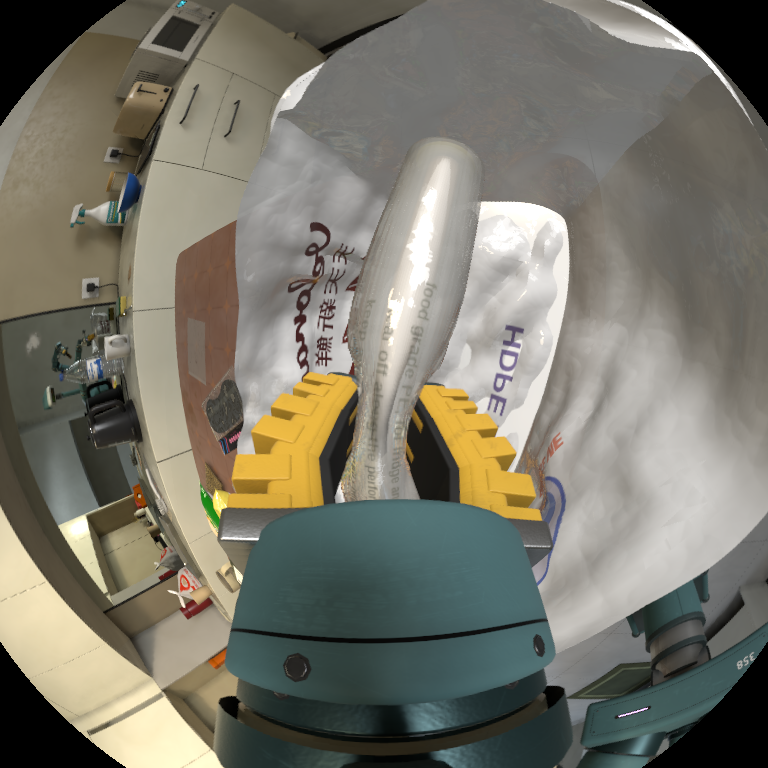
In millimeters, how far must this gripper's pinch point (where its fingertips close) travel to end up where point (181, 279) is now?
684

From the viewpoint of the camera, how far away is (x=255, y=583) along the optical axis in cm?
3.6

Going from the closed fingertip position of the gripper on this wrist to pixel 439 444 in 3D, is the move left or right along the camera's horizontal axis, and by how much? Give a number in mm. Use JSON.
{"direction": "right", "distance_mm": 19}

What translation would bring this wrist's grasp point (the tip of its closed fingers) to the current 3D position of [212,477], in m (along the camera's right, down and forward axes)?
(-0.432, 0.220, 0.467)

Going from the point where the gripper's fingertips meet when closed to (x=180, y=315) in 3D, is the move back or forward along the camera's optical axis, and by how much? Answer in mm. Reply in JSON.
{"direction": "forward", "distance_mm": 422}

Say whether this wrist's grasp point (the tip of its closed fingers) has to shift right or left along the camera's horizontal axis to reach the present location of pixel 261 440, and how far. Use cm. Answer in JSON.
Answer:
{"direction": "left", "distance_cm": 3.6}

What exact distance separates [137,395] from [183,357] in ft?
1.290

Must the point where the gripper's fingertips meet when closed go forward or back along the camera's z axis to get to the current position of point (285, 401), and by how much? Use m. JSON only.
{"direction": "back", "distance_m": 0.027}

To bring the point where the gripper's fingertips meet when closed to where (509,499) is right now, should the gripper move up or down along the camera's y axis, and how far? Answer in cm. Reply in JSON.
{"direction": "down", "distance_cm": 1.7}

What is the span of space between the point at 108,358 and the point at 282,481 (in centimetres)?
103.9

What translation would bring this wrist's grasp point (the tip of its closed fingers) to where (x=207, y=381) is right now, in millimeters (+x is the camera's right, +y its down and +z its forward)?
(-371, -22, 388)

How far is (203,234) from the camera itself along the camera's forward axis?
2.422ft

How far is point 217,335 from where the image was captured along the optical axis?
451mm

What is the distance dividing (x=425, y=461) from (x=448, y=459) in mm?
17

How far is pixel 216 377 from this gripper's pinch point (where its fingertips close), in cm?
49.0

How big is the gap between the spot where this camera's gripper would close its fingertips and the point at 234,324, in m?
0.406

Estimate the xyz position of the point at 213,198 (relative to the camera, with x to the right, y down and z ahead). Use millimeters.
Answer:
(-619, -674, 720)

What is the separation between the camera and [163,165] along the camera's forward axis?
19.80 inches

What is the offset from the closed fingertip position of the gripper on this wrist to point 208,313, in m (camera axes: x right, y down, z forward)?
(-0.343, -0.154, 0.342)

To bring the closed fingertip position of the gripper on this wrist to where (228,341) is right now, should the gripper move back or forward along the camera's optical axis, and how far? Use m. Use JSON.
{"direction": "forward", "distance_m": 0.316}
